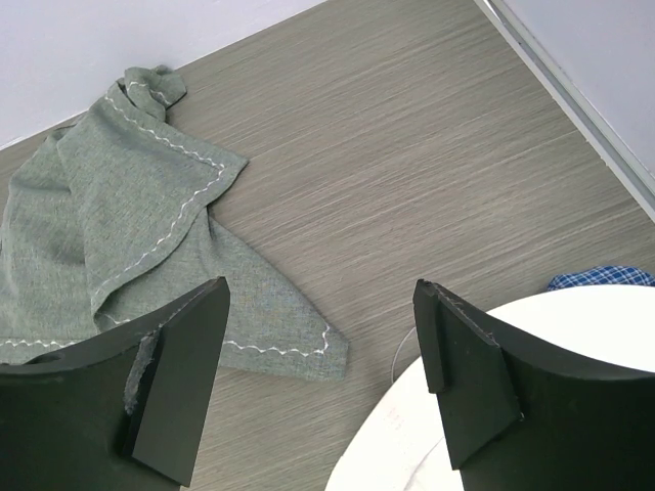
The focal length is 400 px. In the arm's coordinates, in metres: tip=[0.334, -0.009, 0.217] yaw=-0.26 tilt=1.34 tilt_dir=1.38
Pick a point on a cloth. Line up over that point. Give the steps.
Cloth: at (110, 232)
Going straight down, the gripper lands at: (390, 374)
Offset right in the picture ≈ -0.283 m
Offset up in the picture ≈ 0.147 m
Picture right, in the arm's axes = (cos(yaw), sin(yaw)) = (cos(-0.26), sin(-0.26)) = (0.966, -0.257)
Picture up, in the arm's axes = (-sin(yaw), cos(yaw)) = (0.257, 0.966)
Move = offset right * picture right + offset up * picture up = -0.283 * (0.966, -0.257) + 0.147 * (0.257, 0.966) = (-0.236, 0.215) m
Goal = tip + move = (0.334, -0.009) + (-0.236, 0.215) = (0.098, 0.206) m
Distance to move = sqrt((-0.236)^2 + 0.215^2) = 0.319 m
Lined up before the move (within 0.02 m)? 0.319 >= 0.02, so no
